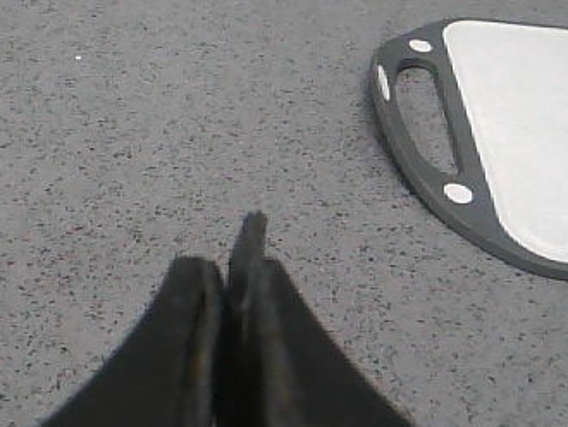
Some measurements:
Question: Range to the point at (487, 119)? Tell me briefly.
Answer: Depth: 513 millimeters.

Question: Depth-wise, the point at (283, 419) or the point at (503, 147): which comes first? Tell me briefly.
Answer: Should be the point at (283, 419).

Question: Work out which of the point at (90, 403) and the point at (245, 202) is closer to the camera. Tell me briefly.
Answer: The point at (90, 403) sits closer.

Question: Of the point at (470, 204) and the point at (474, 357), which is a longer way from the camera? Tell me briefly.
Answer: The point at (470, 204).

